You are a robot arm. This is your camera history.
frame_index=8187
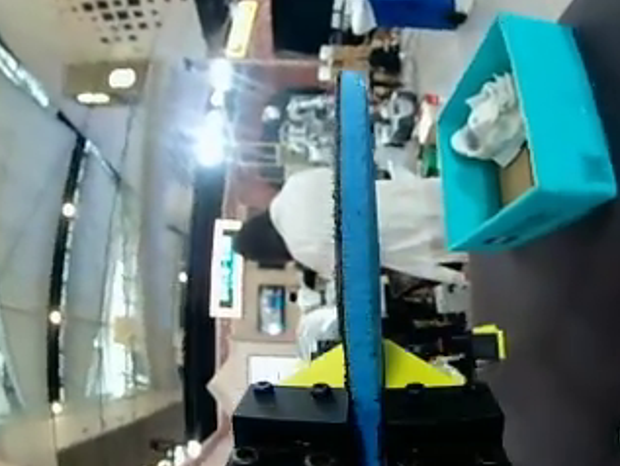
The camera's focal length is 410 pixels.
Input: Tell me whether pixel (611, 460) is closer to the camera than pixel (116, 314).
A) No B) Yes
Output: B
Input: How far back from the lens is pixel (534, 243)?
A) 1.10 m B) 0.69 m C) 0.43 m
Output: B
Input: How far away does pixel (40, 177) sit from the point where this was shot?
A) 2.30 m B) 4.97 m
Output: B
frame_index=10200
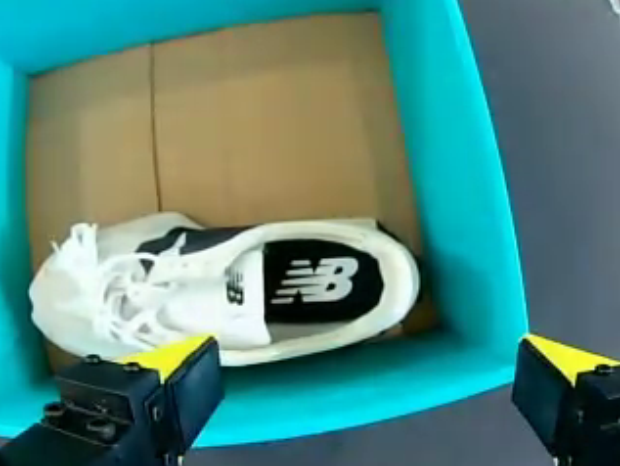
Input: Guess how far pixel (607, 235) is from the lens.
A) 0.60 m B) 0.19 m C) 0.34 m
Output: C
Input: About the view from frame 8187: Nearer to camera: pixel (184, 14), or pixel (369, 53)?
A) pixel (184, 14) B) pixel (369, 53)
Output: B
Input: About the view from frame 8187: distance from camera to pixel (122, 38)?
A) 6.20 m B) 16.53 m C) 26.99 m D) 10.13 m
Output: A
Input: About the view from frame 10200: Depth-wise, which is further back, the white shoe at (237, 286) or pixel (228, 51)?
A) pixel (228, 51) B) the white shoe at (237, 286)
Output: A
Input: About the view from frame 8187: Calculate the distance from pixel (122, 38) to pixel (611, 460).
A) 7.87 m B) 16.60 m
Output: A
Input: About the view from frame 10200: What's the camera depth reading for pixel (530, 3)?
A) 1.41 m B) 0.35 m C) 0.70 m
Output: B
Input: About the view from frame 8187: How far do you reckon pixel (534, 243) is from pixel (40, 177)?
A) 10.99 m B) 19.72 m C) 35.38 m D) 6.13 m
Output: D
